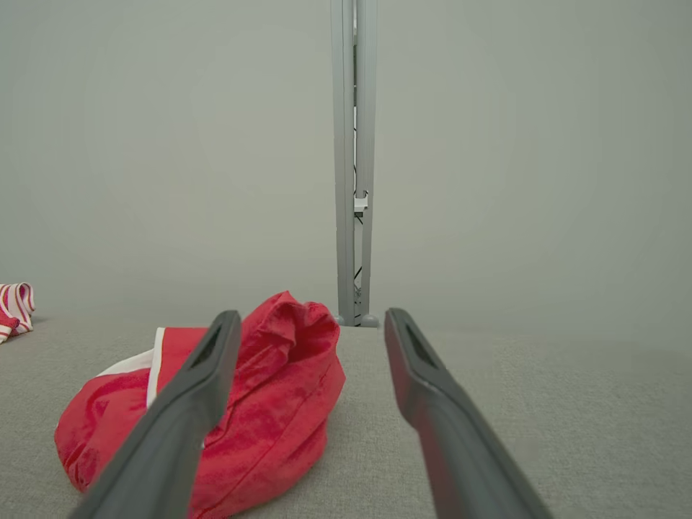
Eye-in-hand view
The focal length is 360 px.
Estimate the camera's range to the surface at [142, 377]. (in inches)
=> 10.1 inches
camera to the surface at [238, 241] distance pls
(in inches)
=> 29.0 inches
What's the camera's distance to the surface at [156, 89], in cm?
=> 65.5 centimetres
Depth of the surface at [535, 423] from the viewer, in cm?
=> 29.4 centimetres
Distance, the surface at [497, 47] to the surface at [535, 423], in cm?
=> 56.7 centimetres
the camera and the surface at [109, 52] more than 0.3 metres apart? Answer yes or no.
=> yes
